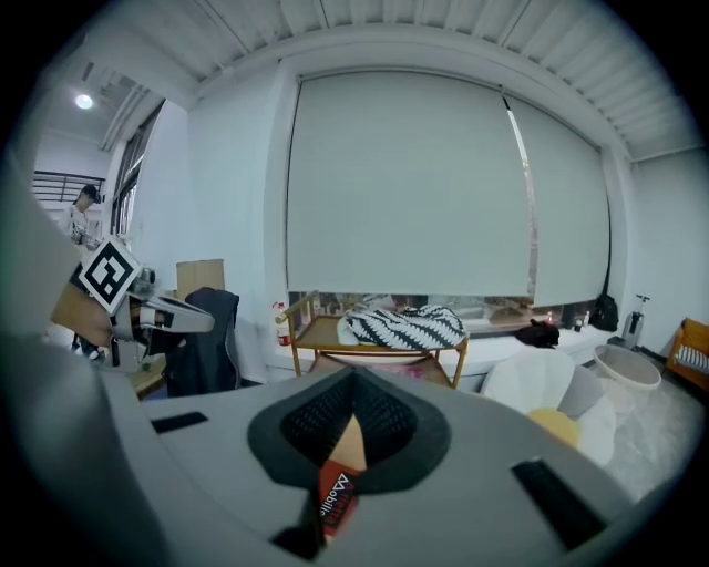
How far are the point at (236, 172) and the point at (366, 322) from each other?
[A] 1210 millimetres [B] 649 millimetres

A

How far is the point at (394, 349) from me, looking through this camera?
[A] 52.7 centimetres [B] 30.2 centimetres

A

